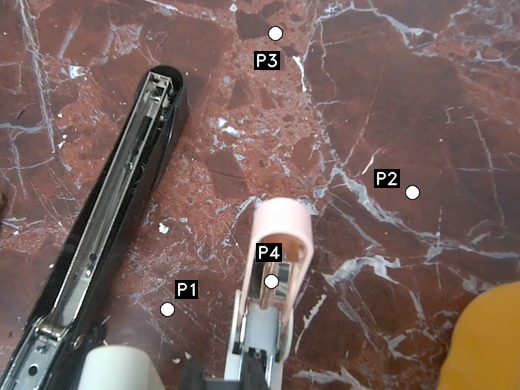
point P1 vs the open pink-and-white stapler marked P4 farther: point P1
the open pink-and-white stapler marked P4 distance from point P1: 6.5cm
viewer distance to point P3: 22.4cm
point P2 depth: 19.7cm
